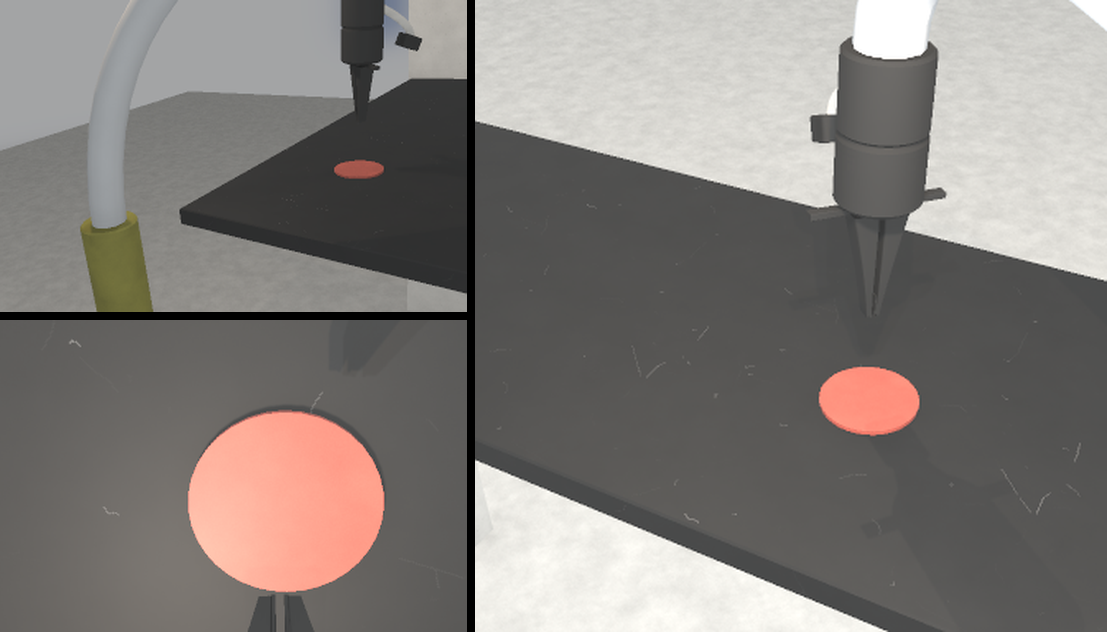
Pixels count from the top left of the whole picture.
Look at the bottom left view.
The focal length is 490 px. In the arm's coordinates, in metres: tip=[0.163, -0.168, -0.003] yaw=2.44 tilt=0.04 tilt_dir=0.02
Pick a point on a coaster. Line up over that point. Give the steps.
Coaster: pixel (285, 501)
Going straight down, the gripper lands at: (282, 494)
Offset right in the image ≈ 0.001 m
Offset up in the image ≈ -0.003 m
Image right, in the arm's axes = (cos(yaw), sin(yaw)) = (cos(2.44), sin(2.44)) = (-0.764, 0.645)
Image up, in the arm's axes = (-sin(yaw), cos(yaw)) = (-0.645, -0.764)
Move = offset right * image right + offset up * image up = 0.001 * (-0.764, 0.645) + (-0.003) * (-0.645, -0.764) = (0.001, 0.003) m
Goal = tip + move = (0.163, -0.168) + (0.001, 0.003) = (0.164, -0.165) m
Distance to move = sqrt(0.001^2 + 0.003^2) = 0.003 m
Lined up before moving (within 0.02 m)? 0.003 < 0.02, so yes
